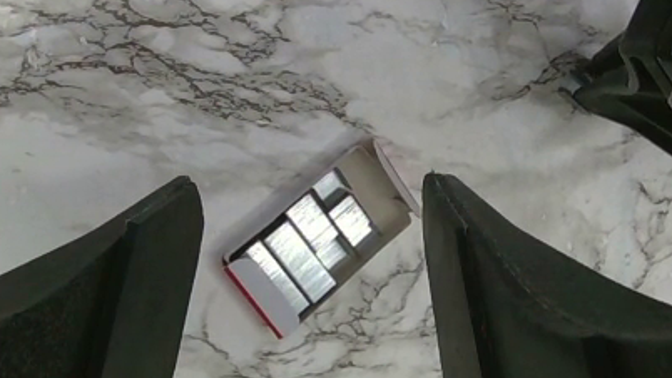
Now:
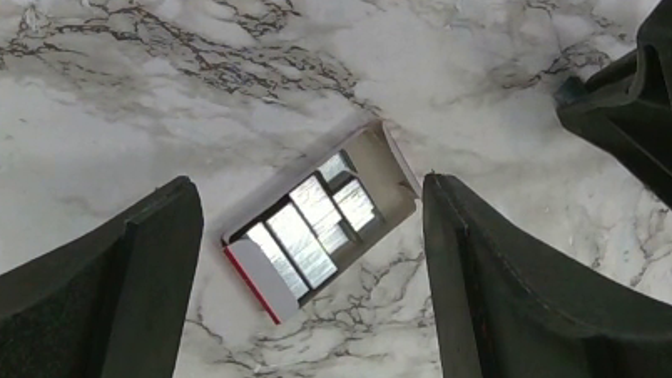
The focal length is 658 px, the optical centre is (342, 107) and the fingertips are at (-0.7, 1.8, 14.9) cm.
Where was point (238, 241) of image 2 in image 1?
[238, 260]
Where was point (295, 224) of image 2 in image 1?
[292, 242]
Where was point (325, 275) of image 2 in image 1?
[325, 289]
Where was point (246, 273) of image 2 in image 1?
[247, 290]
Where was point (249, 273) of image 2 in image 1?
[250, 290]
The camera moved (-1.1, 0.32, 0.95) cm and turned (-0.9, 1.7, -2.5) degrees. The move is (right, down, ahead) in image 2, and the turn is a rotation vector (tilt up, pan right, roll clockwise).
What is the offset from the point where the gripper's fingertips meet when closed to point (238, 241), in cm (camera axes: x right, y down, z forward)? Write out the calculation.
In image 1: (238, 260)
Lens distortion: small
Without the rotation = (238, 260) rotated by (0.9, -1.7, 2.5) degrees = (212, 245)
Shift in x = 212 - 238 = -26 px
Pixels from centre = 212 - 342 = -130 px
Depth = (focal length * move right - pixels from centre * move ahead) / shift = (658 * (-1.1) - (-130) * 0.95) / (-26) = (-723.8 - (-123.5)) / (-26) = -600.3 / (-26) = 23.1 cm
Right of the camera = (x - centre x) * depth / focal length = (238 - 342) * 23.1 / 658 = -3.7 cm
Down from the camera = (y - centre y) * depth / focal length = (241 - 107) * 23.1 / 658 = 4.7 cm
From the fingertips = (right, down, depth) - fingertips = (-3.7, 4.7, 23.1) - (-0.7, 1.8, 14.9) = (-3.0, 2.9, 8.2) cm
Is that point where the fingertips would close? no
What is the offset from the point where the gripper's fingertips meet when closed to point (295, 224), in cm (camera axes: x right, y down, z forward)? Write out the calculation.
In image 1: (292, 242)
Lens distortion: small
Without the rotation = (292, 242) rotated by (0.9, -1.7, 2.5) degrees = (267, 229)
Shift in x = 267 - 295 = -28 px
Pixels from centre = 267 - 342 = -75 px
Depth = (focal length * move right - pixels from centre * move ahead) / shift = (658 * (-1.1) - (-75) * 0.95) / (-28) = (-723.8 - (-71.25)) / (-28) = -652.55 / (-28) = 23.3 cm
Right of the camera = (x - centre x) * depth / focal length = (295 - 342) * 23.3 / 658 = -1.7 cm
Down from the camera = (y - centre y) * depth / focal length = (224 - 107) * 23.3 / 658 = 4.1 cm
From the fingertips = (right, down, depth) - fingertips = (-1.7, 4.1, 23.3) - (-0.7, 1.8, 14.9) = (-1.0, 2.3, 8.4) cm
Is that point where the fingertips would close? no
